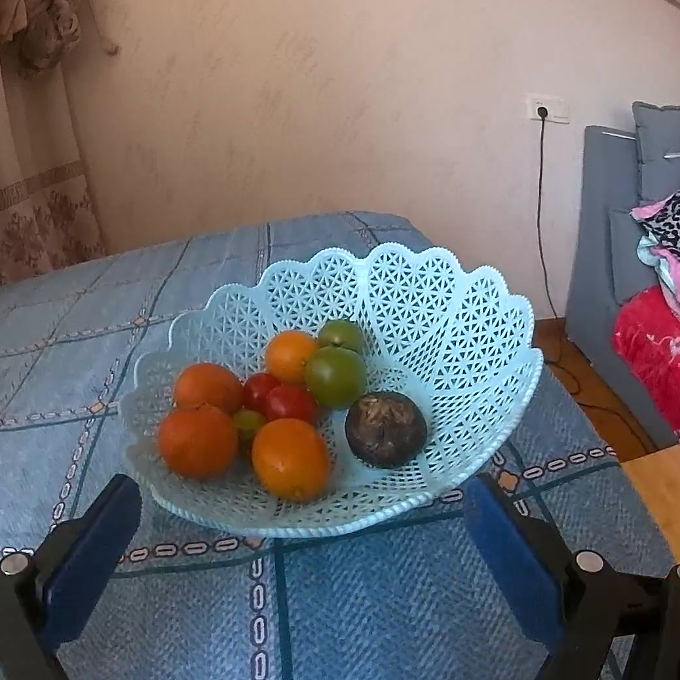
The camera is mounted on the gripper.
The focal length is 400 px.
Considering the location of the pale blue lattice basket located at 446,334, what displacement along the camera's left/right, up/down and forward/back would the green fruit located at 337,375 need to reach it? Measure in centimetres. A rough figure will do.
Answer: Right by 7 cm, up by 2 cm, forward by 1 cm
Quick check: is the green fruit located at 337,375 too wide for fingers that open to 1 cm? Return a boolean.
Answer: True
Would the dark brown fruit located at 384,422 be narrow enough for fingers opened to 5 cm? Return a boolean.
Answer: True
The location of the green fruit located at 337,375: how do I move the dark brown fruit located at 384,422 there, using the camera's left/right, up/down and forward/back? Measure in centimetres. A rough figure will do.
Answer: Left by 2 cm, up by 2 cm, forward by 3 cm
